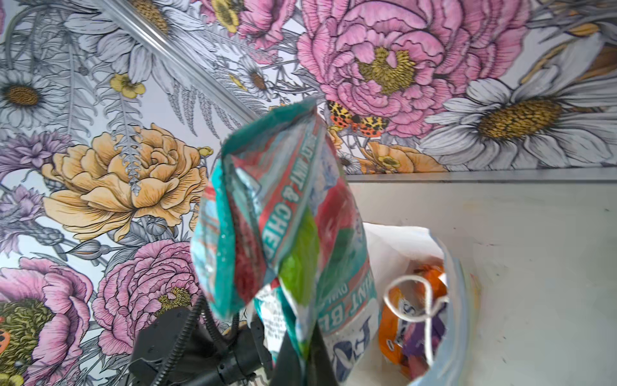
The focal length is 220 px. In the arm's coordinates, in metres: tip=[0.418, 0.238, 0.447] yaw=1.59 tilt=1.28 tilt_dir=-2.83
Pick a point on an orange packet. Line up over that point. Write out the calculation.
Orange packet: at (393, 334)
Spot straight below the gripper: (493, 376)
Gap right in the picture ≈ -0.094 m
Gap up in the picture ≈ 0.054 m
Picture right, in the arm's axes = (cos(yaw), sin(yaw)) = (cos(1.59), sin(1.59)) = (-0.019, 1.000)
Picture up, in the arm's axes = (-sin(yaw), cos(yaw)) = (-1.000, -0.019)
Move = gap right × picture right + gap up × picture up = -0.094 × (-0.019, 1.000) + 0.054 × (-1.000, -0.019) = (-0.052, -0.095) m
Target = tip + move = (0.418, 0.238) + (-0.052, -0.095) = (0.366, 0.143) m
Length of the move = √((-0.052)² + (-0.095)²) = 0.108 m
Lined up already (within 0.02 m)? 0.108 ≥ 0.02, so no
